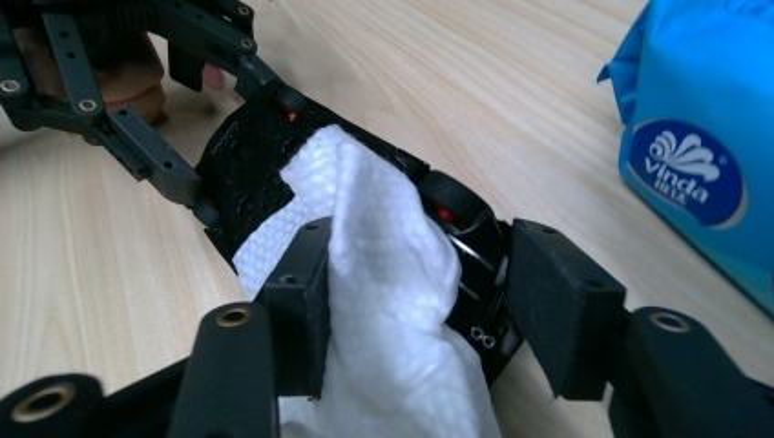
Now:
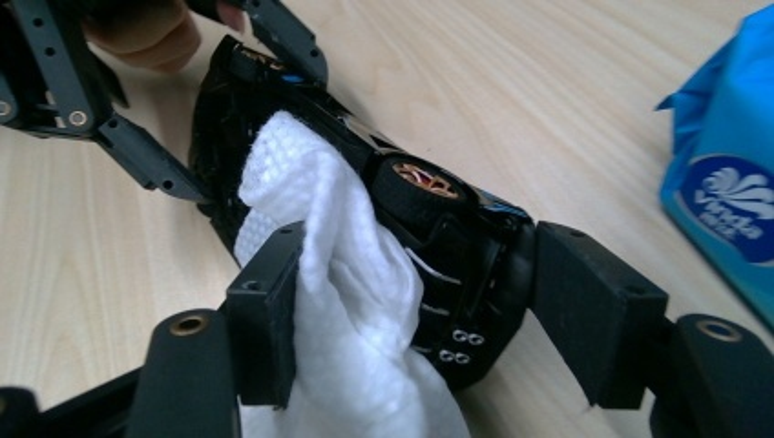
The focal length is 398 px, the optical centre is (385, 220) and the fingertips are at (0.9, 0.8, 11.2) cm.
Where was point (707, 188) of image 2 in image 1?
[654, 155]
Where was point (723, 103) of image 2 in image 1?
[649, 66]
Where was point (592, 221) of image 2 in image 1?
[553, 204]
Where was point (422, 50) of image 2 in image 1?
[374, 57]
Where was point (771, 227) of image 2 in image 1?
[717, 188]
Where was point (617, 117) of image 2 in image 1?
[571, 93]
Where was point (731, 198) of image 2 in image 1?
[675, 162]
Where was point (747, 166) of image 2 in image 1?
[682, 128]
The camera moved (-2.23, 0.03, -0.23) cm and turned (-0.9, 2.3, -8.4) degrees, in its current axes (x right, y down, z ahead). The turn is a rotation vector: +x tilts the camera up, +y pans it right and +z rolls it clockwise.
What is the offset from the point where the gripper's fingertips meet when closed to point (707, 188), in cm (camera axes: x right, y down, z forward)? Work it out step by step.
In image 1: (654, 155)
Lens distortion: small
Without the rotation = (654, 155) rotated by (0.9, -2.3, 8.4) degrees = (639, 188)
Parallax in x = 639 - 707 = -68 px
Pixels from centre = 639 - 385 = 254 px
Depth = (focal length · move right - pixels from centre · move ahead) / parallax = (398 · (-2.23) - 254 · (-0.23)) / (-68) = (-887.54 - (-58.42)) / (-68) = -829.12 / (-68) = 12.2 cm
Right of the camera = (x - centre x) · depth / focal length = (707 - 385) · 12.2 / 398 = 9.9 cm
Down from the camera = (y - centre y) · depth / focal length = (188 - 220) · 12.2 / 398 = -1.0 cm
Offset = (right, down, depth) - fingertips = (9.9, -1.0, 12.2) - (0.9, 0.8, 11.2) = (9.0, -1.8, 1.0) cm
Between the fingers? no
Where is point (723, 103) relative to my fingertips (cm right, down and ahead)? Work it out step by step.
In image 1: (649, 66)
Lens distortion: small
Without the rotation = (649, 66) rotated by (0.9, -2.3, 8.4) degrees = (647, 101)
Parallax in x = 647 - 723 = -76 px
Pixels from centre = 647 - 385 = 262 px
Depth = (focal length · move right - pixels from centre · move ahead) / parallax = (398 · (-2.23) - 262 · (-0.23)) / (-76) = (-887.54 - (-60.26)) / (-76) = -827.28 / (-76) = 10.9 cm
Right of the camera ≈ 9.4 cm
Down from the camera ≈ -3.3 cm
Offset = (right, down, depth) - fingertips = (9.4, -3.3, 10.9) - (0.9, 0.8, 11.2) = (8.5, -4.1, -0.3) cm
Between the fingers? no
